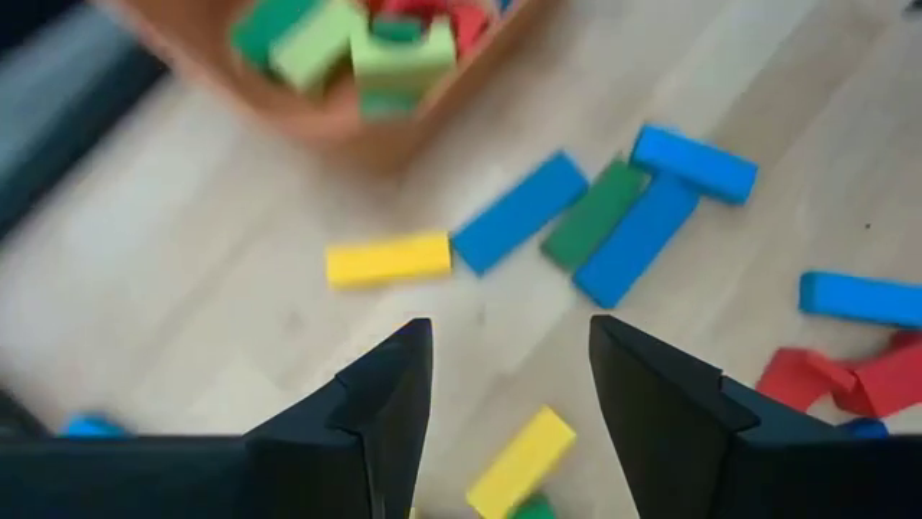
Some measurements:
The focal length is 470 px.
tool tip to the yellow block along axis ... 17.3 centimeters
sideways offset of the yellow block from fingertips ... left by 5.8 centimeters
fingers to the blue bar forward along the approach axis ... 18.7 centimeters
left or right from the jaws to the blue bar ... right
